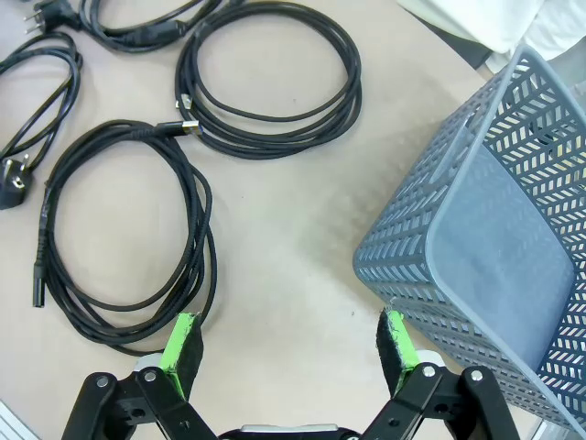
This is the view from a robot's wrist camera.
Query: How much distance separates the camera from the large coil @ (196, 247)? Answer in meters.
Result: About 0.224 metres from the camera.
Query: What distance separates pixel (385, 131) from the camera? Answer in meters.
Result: 0.291 metres or so.
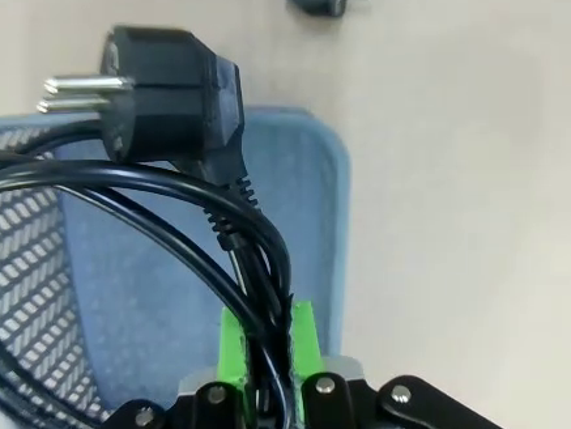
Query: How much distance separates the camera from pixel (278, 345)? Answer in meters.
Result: About 0.139 metres from the camera.
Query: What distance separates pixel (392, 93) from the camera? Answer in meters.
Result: 0.310 metres or so.
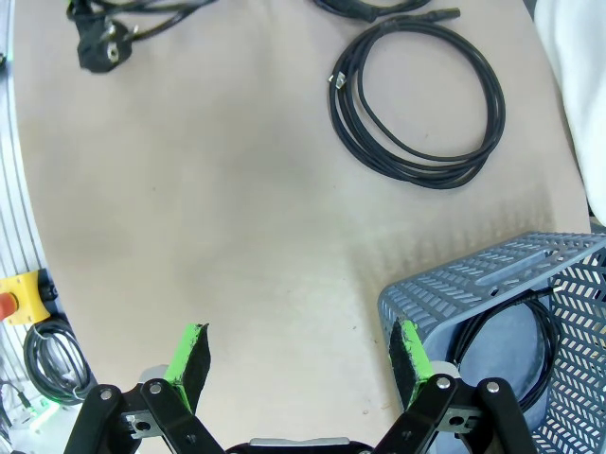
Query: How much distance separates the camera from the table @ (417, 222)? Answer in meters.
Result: About 0.301 metres from the camera.
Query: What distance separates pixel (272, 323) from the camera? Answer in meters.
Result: 0.302 metres or so.
